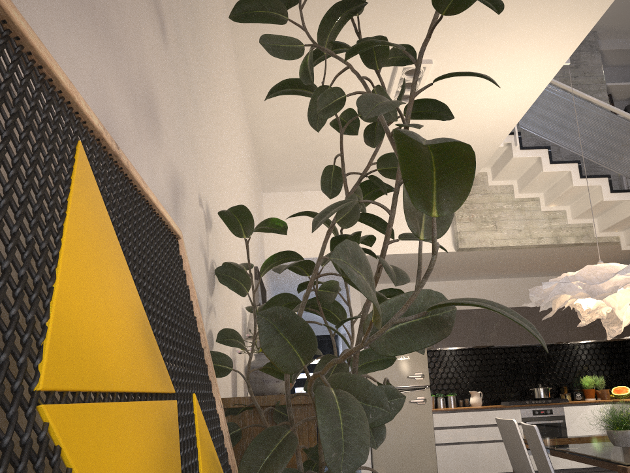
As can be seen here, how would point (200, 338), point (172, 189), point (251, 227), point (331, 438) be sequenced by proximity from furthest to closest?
point (251, 227) → point (172, 189) → point (200, 338) → point (331, 438)

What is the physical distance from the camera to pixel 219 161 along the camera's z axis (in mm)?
2943

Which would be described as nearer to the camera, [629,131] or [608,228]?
[629,131]

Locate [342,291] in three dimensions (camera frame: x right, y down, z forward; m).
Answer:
(0.43, 0.86, 9.02)

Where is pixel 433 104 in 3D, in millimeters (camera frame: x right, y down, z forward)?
(402, -446, 1973)

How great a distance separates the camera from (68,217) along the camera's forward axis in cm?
66

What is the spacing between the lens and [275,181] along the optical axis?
6.62m

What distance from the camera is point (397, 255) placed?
6.83 metres

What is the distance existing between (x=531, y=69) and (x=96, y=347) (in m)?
4.60

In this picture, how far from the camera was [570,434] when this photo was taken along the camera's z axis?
24.6ft

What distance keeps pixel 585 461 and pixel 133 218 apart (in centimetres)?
354

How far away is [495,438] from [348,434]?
7.20 m

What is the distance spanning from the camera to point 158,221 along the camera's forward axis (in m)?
1.28

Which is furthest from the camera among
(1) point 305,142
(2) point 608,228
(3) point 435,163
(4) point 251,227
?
(2) point 608,228

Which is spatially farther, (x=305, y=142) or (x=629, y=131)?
(x=629, y=131)

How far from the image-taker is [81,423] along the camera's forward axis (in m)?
0.53

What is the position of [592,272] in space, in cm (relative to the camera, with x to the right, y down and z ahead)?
(187, 24, 387)

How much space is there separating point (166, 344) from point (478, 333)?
7.59 meters

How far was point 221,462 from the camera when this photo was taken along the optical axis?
4.10ft

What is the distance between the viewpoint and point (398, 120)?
17.4 feet

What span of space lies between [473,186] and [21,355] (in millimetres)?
6744

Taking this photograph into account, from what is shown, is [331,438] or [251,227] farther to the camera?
[251,227]

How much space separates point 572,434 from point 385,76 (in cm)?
562
